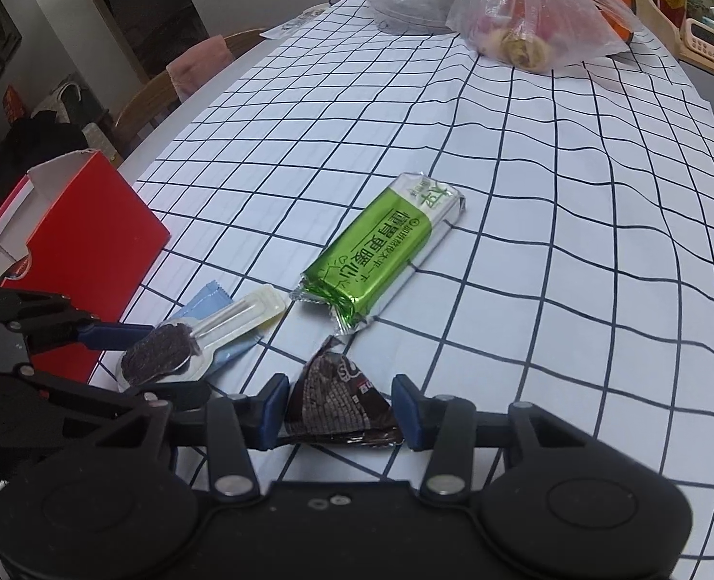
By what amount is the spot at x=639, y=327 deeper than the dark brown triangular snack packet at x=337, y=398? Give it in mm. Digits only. 23
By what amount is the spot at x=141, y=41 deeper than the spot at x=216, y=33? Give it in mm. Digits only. 1310
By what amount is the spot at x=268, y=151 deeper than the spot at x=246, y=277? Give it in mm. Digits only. 86
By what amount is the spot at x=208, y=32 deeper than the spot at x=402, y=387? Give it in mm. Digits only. 824
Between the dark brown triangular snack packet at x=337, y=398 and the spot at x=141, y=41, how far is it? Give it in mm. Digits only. 3709
